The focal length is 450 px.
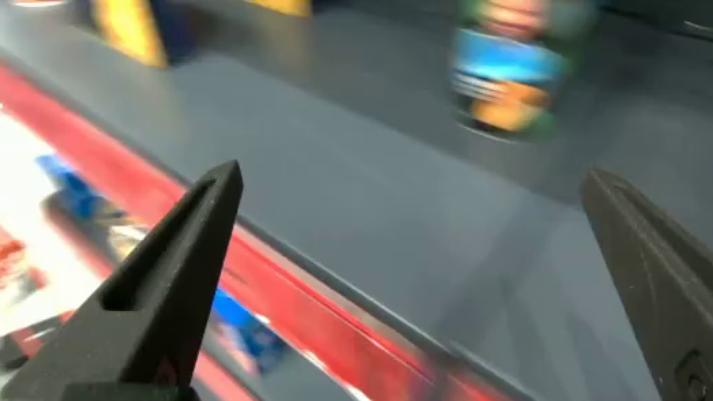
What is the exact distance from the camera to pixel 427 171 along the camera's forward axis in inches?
12.10

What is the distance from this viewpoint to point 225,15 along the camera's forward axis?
491 mm

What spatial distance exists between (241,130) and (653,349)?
307 mm

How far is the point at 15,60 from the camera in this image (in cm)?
43.4

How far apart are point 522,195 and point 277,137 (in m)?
0.180

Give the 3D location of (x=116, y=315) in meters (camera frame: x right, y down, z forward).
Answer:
(-0.040, 0.019, 0.079)

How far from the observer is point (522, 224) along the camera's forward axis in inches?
10.68

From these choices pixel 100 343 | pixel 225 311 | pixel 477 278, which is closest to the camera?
pixel 100 343

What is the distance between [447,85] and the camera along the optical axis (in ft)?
1.246

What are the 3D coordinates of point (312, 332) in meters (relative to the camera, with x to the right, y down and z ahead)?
(-0.025, 0.079, 0.276)

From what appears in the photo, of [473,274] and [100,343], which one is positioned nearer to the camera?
[100,343]

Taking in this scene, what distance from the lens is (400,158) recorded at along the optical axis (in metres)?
0.316

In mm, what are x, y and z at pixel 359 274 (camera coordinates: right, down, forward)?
(2, 40, 251)

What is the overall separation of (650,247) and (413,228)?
0.184 meters

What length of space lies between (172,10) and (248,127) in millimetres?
145

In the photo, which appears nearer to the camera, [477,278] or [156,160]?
[477,278]

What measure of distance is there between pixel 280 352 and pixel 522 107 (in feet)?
1.589

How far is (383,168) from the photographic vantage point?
1.017 ft

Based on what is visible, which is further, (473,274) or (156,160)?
(156,160)

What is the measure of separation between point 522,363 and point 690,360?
142mm

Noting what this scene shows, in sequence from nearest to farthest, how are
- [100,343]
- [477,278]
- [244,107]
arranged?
1. [100,343]
2. [477,278]
3. [244,107]

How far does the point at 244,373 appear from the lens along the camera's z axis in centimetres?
64.2

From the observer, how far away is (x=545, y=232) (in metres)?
0.266
